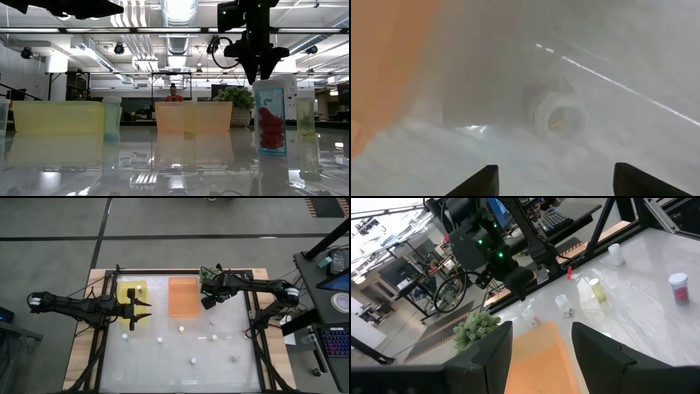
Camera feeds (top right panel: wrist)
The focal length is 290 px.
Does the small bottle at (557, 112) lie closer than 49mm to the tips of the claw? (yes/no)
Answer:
no
